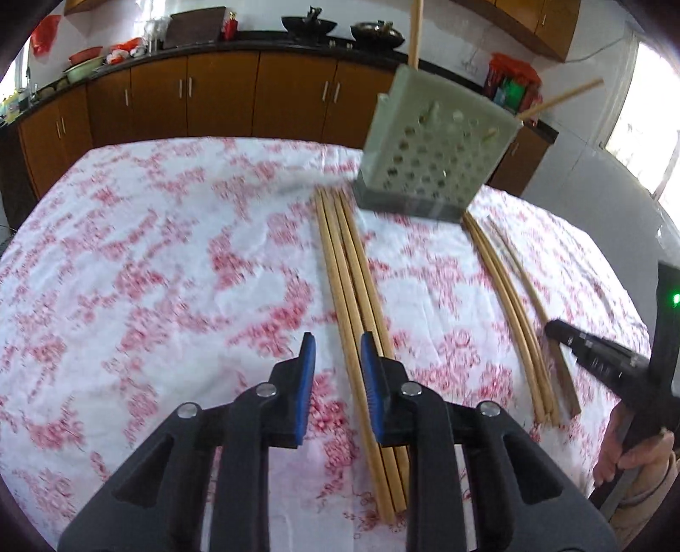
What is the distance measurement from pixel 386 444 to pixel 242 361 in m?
0.091

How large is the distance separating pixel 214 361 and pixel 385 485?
0.110 metres

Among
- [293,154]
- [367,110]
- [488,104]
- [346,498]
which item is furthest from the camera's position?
[367,110]

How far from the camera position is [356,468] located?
4.10 inches

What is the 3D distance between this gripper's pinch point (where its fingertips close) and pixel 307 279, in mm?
59

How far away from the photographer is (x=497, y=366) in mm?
159

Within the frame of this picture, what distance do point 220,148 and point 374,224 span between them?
21.4 centimetres

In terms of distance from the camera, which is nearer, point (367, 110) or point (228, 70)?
point (228, 70)

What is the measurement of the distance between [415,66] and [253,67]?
119.9 centimetres

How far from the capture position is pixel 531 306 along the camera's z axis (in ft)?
0.694

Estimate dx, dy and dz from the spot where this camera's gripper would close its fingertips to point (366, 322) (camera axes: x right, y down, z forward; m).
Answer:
(0.017, -0.007, 0.026)

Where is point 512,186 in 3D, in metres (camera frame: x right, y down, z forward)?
(1.247, -0.653, 1.490)

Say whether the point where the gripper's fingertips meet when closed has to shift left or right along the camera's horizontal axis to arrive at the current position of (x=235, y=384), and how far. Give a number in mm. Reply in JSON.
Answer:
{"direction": "left", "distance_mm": 53}

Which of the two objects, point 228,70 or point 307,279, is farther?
point 228,70

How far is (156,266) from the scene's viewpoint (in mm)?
151

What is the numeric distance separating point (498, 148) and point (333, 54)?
114.3 centimetres

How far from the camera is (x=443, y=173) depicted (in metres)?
0.218

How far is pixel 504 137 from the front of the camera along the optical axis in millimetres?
180

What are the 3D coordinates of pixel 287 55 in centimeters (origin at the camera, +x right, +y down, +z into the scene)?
(-23.6, -101.2, 85.5)

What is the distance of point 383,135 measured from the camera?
18.9cm

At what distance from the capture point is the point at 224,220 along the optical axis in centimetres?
19.3

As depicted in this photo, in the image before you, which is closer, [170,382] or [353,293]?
[170,382]

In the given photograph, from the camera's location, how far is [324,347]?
0.477 feet

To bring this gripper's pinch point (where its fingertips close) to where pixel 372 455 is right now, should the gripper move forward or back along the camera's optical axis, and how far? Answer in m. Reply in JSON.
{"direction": "back", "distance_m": 0.022}

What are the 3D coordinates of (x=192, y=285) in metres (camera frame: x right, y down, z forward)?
(-0.094, 0.005, 0.150)

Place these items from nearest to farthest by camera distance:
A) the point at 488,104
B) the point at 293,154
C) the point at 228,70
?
the point at 488,104
the point at 293,154
the point at 228,70

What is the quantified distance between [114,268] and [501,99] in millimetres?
2075
